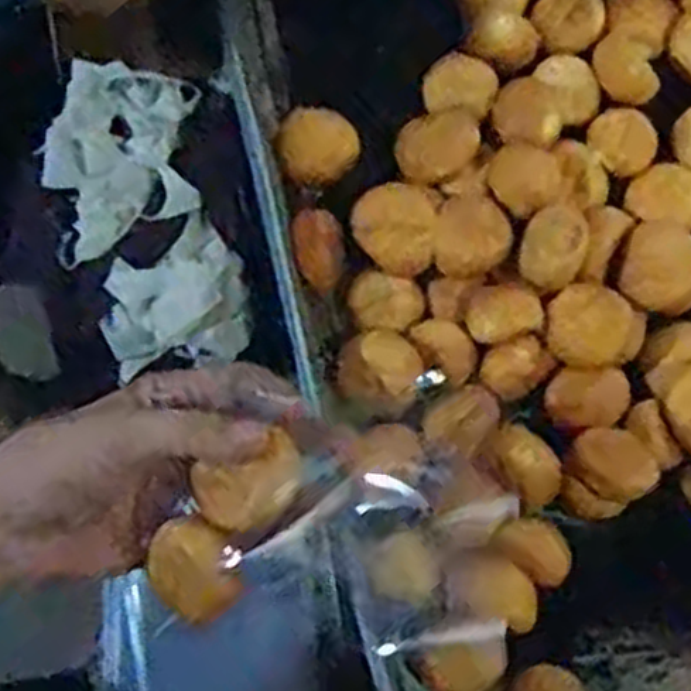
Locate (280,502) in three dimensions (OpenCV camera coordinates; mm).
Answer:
(-27, 67, 480)

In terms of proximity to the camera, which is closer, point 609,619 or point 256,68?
point 609,619

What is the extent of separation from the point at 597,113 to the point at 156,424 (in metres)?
0.382

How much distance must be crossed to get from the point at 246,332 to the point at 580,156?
23.7cm

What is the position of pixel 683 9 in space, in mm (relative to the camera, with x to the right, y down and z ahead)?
(228, -227, 720)

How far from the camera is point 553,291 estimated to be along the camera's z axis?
0.656m

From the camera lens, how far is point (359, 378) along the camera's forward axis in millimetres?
651

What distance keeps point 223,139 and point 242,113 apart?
23 millimetres

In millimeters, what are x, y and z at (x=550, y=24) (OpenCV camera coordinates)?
(136, -213, 713)

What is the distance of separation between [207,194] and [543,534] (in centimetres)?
28.7

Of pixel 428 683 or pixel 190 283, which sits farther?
pixel 190 283

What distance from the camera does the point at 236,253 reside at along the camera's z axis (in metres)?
0.681

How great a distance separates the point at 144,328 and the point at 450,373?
187 mm

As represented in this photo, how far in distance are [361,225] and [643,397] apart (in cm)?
19.9

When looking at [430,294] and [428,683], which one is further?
[430,294]

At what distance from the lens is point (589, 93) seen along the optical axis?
0.703 meters

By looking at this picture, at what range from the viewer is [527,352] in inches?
25.98

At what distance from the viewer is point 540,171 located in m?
0.662

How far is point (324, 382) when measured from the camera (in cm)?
66.1

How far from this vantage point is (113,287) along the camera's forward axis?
66.6cm

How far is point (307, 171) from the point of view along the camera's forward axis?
69.7cm
